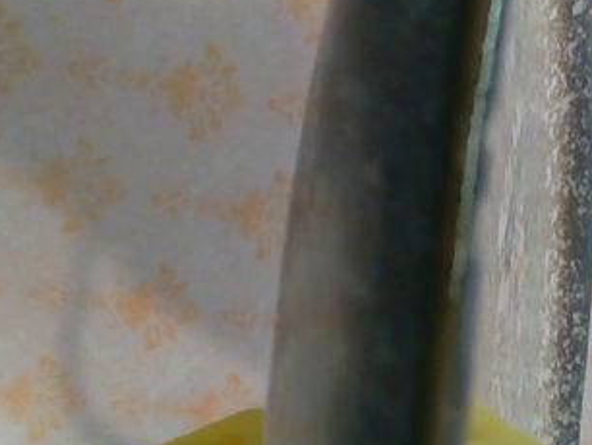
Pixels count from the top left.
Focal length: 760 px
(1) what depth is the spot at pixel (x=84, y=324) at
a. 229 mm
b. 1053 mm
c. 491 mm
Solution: c
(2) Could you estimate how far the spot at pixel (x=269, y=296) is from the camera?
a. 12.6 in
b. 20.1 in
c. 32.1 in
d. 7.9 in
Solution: b
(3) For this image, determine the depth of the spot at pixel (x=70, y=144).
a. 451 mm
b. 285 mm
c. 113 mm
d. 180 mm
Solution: a
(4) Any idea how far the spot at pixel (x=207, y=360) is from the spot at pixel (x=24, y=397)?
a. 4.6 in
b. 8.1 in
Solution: a
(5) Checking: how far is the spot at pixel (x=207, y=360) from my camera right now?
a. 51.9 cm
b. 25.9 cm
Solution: a
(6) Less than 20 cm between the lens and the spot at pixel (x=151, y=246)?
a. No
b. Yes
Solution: a
